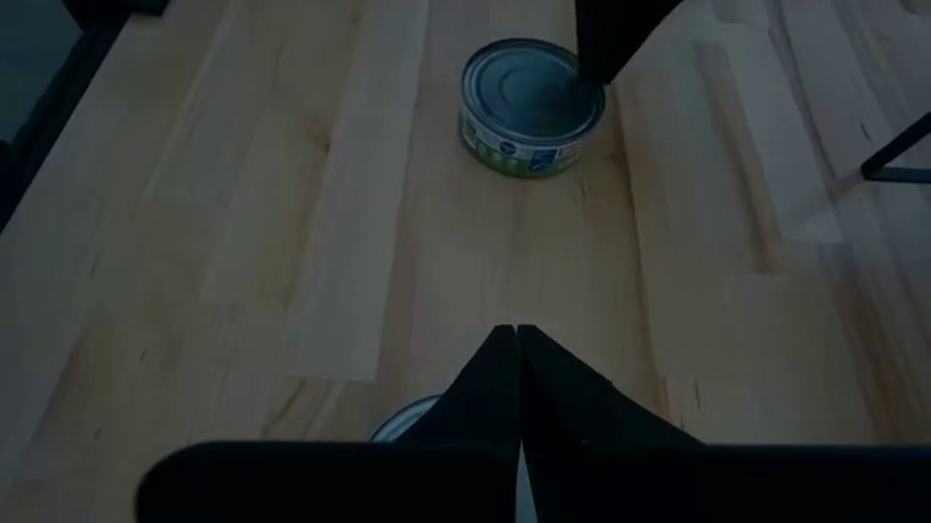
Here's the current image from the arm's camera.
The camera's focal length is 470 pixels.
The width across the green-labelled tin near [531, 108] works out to 8.2 cm.
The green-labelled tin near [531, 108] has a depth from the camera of 27.0 cm.
